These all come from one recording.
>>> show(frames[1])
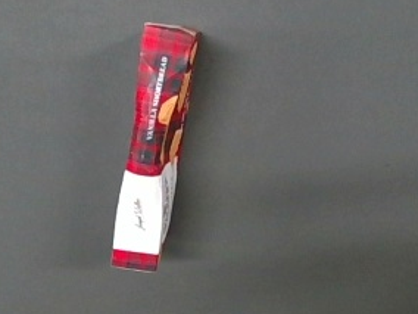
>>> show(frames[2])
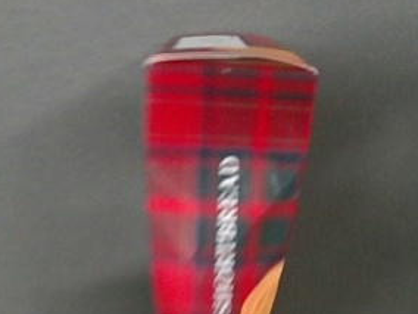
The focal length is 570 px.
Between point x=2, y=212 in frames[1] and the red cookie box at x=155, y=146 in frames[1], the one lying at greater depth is point x=2, y=212 in frames[1].
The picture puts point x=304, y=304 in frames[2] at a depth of 10.0 in.
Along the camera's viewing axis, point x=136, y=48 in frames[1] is 22.0 in out.
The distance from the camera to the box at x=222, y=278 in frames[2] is 5.8 in.
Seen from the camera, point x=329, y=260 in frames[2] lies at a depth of 9.9 in.
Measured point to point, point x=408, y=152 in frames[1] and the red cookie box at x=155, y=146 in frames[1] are 10.4 in apart.
